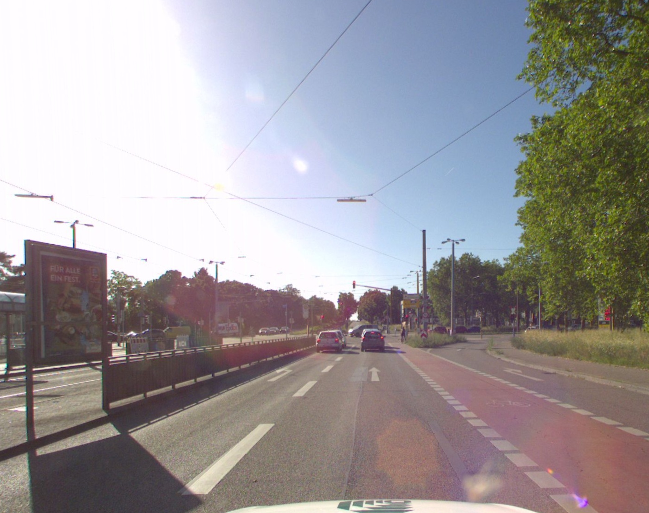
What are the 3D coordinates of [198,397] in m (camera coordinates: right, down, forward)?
(-2.93, 3.30, 10.62)

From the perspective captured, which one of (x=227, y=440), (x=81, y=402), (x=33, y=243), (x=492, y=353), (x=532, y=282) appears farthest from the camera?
(x=532, y=282)

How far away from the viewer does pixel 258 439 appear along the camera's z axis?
617 cm

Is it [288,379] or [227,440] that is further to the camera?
[288,379]

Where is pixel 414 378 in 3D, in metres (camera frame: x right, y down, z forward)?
(2.87, 3.79, 13.63)

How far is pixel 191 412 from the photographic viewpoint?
8636mm

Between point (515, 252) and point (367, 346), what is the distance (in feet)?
76.5

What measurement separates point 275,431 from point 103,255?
474 cm

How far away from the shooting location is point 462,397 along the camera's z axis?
9.73 m

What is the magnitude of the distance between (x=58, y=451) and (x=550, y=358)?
2002cm

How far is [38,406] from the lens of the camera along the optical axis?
8.91m

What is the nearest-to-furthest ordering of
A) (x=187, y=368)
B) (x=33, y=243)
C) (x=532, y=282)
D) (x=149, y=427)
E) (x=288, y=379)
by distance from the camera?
(x=149, y=427)
(x=33, y=243)
(x=187, y=368)
(x=288, y=379)
(x=532, y=282)

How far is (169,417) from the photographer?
8049mm

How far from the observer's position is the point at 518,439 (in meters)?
5.73

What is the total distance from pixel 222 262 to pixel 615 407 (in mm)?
74349

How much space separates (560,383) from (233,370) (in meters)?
10.8

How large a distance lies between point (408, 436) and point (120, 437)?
4.27 metres

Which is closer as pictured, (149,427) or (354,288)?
(149,427)

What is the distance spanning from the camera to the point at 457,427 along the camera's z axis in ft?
21.5

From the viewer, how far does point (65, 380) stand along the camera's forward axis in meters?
14.8

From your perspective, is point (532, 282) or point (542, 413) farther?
point (532, 282)

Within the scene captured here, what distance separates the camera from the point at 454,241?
58.1 metres

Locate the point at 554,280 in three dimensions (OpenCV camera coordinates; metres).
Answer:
(17.96, 1.76, 33.46)
